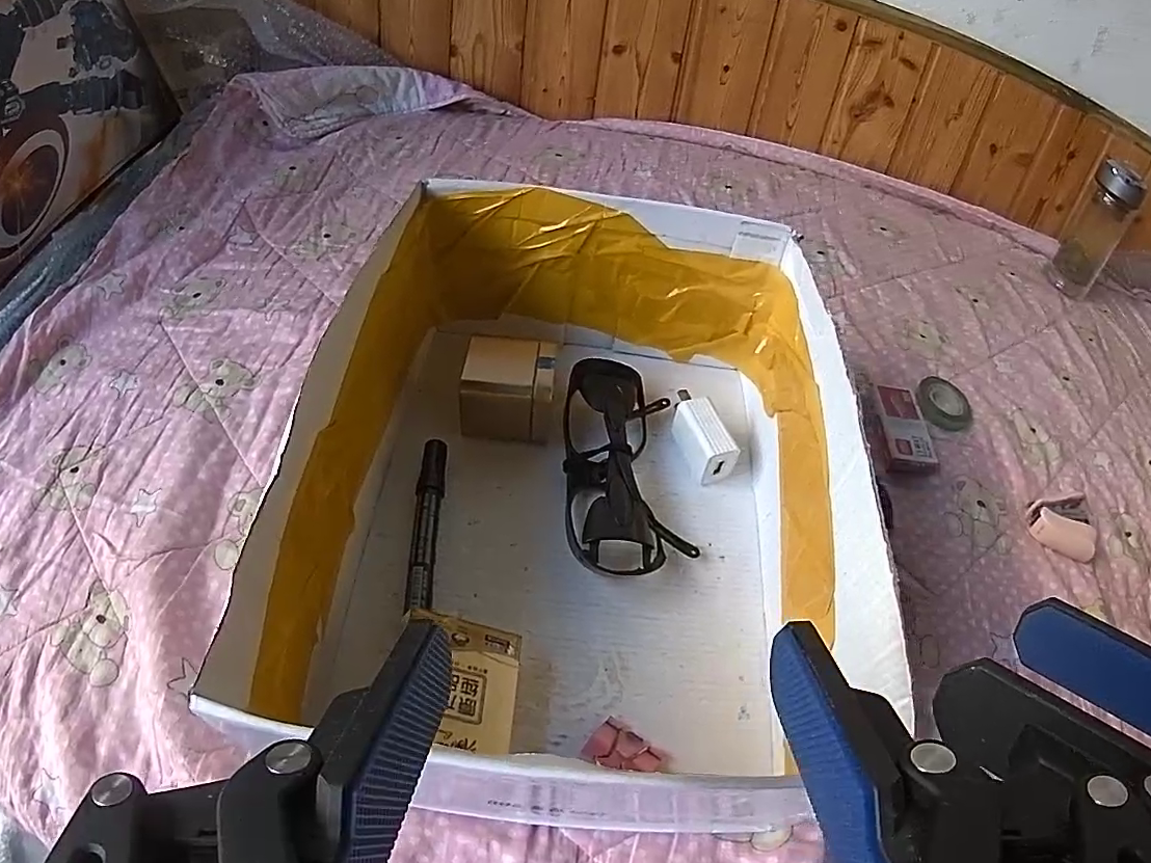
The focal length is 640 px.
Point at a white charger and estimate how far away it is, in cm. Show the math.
Position in the image: (711, 452)
Edge pixels: (676, 396), (725, 477)
Size in the image = √((725 - 676)² + (477 - 396)²) = 95 px
Real size ≈ 5.6 cm
Distance = focal length × real size / size in the image = 640 × 5.6 / 95 = 37.7 cm
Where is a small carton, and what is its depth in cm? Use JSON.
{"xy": [485, 653], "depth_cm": 27.0}
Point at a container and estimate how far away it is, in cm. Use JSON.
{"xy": [1115, 199], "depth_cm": 52.8}
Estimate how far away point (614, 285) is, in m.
0.393
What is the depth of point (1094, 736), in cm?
7.8
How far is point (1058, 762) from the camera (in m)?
0.081
